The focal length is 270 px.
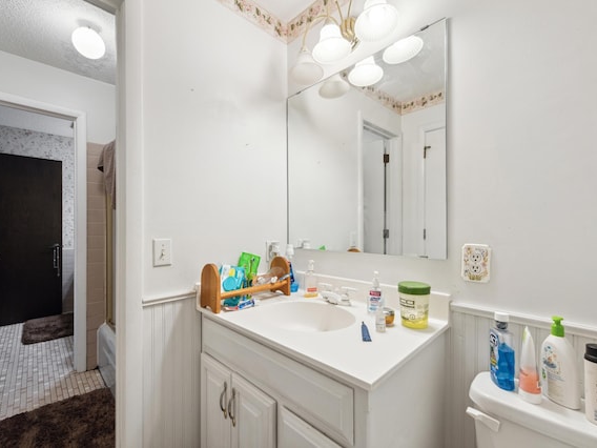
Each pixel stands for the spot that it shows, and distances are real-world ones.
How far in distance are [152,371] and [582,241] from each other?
1.53 metres

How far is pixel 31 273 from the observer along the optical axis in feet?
10.6

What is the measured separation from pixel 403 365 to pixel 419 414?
0.25m

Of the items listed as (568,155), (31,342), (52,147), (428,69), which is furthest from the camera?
(52,147)

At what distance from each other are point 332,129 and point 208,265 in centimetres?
90

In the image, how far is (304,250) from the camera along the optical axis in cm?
153

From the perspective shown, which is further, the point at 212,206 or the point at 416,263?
the point at 212,206

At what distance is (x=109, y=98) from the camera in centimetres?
234

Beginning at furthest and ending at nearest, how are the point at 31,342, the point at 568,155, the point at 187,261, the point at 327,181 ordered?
the point at 31,342
the point at 327,181
the point at 187,261
the point at 568,155

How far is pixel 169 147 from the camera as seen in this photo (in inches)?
46.0

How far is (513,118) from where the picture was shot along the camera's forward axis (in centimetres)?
82

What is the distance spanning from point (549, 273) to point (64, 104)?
9.98 ft

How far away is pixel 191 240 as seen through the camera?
1.22 metres

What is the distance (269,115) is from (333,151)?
0.42 meters

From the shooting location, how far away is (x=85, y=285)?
2223 millimetres

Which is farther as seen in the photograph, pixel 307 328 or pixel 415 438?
pixel 307 328

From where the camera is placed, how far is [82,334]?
2.19 m

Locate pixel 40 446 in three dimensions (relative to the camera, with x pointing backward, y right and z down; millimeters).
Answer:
(-1441, -1289, 1116)

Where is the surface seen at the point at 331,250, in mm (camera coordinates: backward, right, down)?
(-1392, 176, 137)

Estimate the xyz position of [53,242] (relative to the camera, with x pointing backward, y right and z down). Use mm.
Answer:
(-3364, -2869, 215)

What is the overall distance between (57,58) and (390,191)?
8.24ft

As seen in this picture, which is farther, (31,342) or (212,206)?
(31,342)

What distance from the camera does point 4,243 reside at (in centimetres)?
310
